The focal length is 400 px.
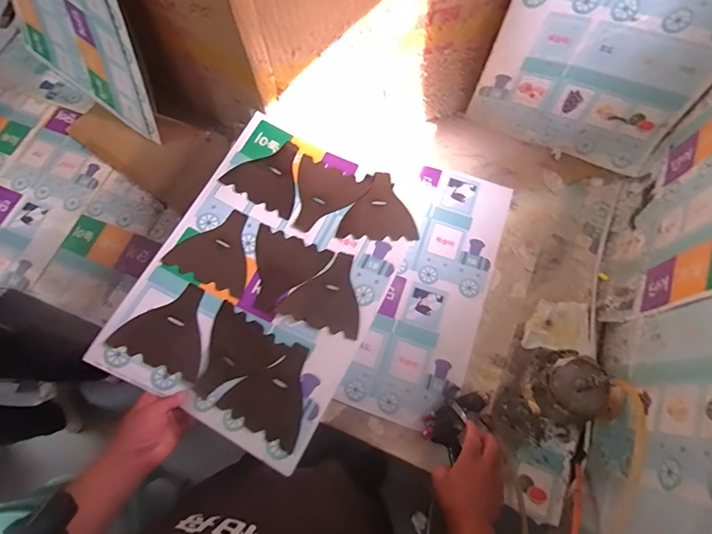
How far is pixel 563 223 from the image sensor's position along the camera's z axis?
0.799m

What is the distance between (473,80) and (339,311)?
56.4cm

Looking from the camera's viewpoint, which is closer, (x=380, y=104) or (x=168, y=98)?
(x=380, y=104)

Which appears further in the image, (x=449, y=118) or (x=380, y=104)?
(x=449, y=118)

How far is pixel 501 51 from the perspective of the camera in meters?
0.728

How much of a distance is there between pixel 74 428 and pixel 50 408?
10.9cm

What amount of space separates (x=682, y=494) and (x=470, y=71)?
0.758 m

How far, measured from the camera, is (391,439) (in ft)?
2.203

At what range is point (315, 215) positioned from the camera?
2.351 feet

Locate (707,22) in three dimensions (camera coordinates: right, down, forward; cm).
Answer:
(54.2, -37.7, 61.0)

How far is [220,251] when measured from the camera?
0.685 metres

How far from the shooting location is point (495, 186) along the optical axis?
0.823 metres

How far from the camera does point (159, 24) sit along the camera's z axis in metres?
0.769

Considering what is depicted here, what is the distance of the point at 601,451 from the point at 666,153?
55.7cm

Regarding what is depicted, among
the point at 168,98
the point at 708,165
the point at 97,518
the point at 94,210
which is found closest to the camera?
the point at 97,518

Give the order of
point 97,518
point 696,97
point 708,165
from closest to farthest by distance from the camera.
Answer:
point 97,518 < point 708,165 < point 696,97

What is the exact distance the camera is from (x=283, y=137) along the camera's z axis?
2.516ft

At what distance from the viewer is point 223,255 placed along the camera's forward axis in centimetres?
68.5

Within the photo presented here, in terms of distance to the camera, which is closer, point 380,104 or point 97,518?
point 97,518

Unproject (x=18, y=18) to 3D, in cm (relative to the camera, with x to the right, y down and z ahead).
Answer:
(-90.0, -66.4, 105.6)

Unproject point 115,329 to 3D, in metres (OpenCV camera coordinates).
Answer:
(-0.376, 0.099, 0.619)

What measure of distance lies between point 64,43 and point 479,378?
1.192m

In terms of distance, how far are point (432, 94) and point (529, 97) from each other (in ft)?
0.630
